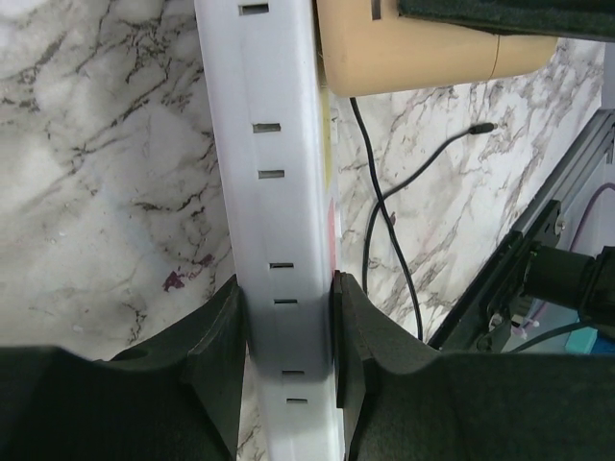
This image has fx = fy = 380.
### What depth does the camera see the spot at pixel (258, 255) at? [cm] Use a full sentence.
In camera coordinates, the spot at pixel (258, 255) has a depth of 12 cm.

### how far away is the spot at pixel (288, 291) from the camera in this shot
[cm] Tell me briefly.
The spot at pixel (288, 291) sits 12 cm from the camera.

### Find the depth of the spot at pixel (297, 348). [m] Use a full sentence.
In this image, the depth of the spot at pixel (297, 348) is roughly 0.13 m.

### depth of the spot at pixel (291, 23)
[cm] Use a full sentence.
The z-distance from the camera to the spot at pixel (291, 23) is 10 cm.

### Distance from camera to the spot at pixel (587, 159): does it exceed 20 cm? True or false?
true

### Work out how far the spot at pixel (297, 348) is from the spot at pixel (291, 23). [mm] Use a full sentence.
Taking depth into account, the spot at pixel (297, 348) and the spot at pixel (291, 23) are 99 mm apart.

